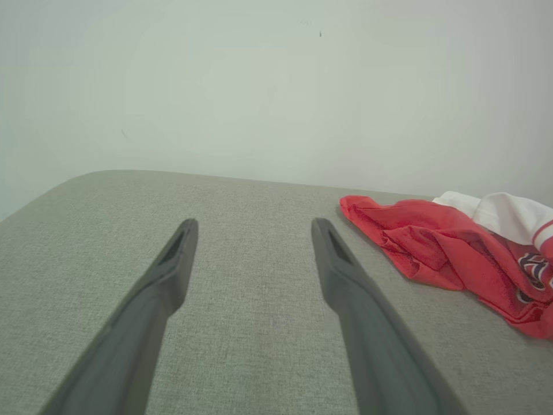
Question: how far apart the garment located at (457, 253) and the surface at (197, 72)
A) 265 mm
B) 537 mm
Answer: B)

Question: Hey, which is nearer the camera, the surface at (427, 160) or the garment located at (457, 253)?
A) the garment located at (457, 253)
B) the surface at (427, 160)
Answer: A)

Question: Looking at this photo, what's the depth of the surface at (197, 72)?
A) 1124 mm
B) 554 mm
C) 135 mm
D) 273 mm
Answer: B)

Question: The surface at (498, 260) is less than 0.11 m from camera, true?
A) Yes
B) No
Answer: B)

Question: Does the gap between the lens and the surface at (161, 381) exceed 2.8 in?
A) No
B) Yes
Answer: B)

